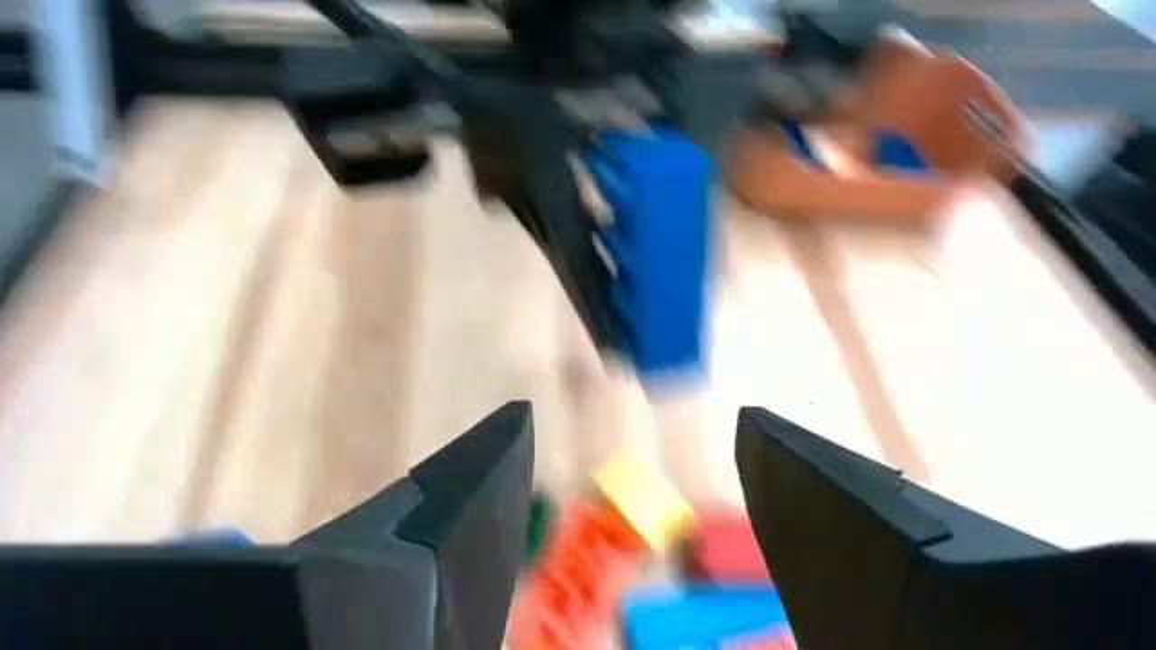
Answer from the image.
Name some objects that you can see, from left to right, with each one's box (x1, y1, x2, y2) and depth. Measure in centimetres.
- red block: [508, 502, 648, 650]; 26.0 cm
- yellow block: [594, 451, 695, 552]; 28.3 cm
- red block: [688, 511, 771, 581]; 25.7 cm

